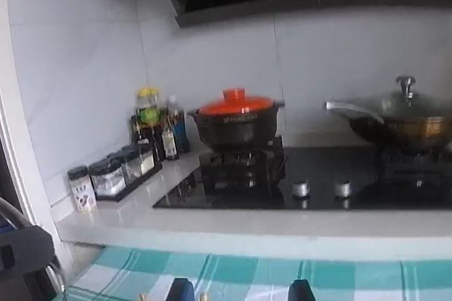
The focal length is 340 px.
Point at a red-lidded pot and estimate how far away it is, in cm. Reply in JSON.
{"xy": [240, 122], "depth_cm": 79.5}
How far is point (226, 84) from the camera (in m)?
1.106
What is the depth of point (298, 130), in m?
1.101
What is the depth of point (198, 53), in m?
1.088
